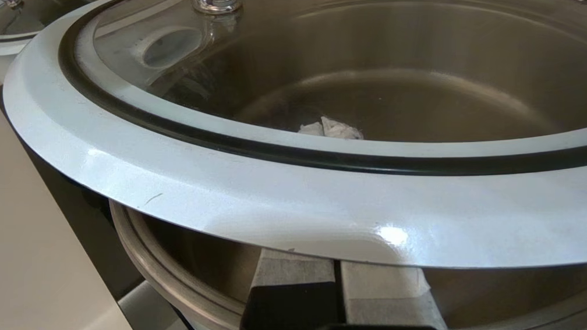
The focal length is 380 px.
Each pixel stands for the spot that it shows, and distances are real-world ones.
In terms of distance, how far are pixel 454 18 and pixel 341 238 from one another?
22.7 cm

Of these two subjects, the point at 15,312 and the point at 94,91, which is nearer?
the point at 94,91

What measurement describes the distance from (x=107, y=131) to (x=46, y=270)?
27.4 cm

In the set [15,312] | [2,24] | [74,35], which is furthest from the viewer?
[2,24]

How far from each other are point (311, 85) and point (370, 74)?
47 millimetres

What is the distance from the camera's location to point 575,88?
0.21 meters

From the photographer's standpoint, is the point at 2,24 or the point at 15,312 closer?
the point at 15,312

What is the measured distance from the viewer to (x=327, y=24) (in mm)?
269

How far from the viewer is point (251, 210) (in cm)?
9.1

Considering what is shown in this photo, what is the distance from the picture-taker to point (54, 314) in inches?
11.10

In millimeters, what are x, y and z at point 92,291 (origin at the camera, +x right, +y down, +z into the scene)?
(-157, 99, 291)

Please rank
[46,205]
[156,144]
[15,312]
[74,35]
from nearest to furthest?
1. [156,144]
2. [74,35]
3. [15,312]
4. [46,205]

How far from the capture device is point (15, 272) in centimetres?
32.0

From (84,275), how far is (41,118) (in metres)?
0.23

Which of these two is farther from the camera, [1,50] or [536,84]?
[1,50]

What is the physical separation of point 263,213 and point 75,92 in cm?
8.4

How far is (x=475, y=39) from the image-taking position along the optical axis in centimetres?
25.0

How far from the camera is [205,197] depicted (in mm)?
94

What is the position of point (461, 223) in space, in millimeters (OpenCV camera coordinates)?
(39, 13, 85)

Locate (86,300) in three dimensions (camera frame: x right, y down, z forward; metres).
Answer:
(-0.159, 0.104, 0.286)

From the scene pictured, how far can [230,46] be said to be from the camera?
23.6 centimetres

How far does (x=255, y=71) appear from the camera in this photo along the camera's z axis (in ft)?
0.84
